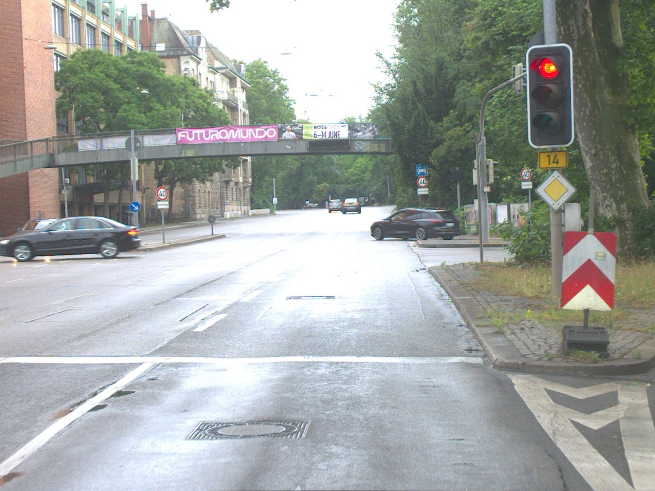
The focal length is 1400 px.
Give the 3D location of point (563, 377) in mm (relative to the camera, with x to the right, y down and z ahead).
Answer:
(2111, 1169, 12547)

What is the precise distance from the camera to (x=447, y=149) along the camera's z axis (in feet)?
233

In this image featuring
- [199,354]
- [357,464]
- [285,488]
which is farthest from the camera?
[199,354]

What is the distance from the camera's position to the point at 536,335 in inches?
603

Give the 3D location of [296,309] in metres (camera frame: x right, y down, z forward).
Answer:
(-0.47, 0.95, 21.06)

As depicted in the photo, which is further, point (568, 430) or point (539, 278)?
point (539, 278)

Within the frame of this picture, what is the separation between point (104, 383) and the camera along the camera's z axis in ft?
40.2

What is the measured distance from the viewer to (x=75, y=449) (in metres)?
8.87

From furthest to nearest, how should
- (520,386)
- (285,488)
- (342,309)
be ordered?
(342,309), (520,386), (285,488)

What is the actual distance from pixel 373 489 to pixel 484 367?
593 cm

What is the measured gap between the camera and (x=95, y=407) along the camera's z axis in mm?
10614

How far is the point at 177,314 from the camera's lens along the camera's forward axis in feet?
66.9

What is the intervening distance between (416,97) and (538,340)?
5957cm

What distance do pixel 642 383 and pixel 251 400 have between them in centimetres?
364

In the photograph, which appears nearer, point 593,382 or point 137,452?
point 137,452

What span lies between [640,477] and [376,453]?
5.25 ft

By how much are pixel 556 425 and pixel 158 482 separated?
10.8 ft

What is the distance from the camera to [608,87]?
31.0 metres

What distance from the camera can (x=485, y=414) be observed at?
410 inches

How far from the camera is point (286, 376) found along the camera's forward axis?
1263 centimetres

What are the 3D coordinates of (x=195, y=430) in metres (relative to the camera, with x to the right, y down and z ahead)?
(-0.90, 1.26, 9.64)

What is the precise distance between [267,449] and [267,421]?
4.43 ft
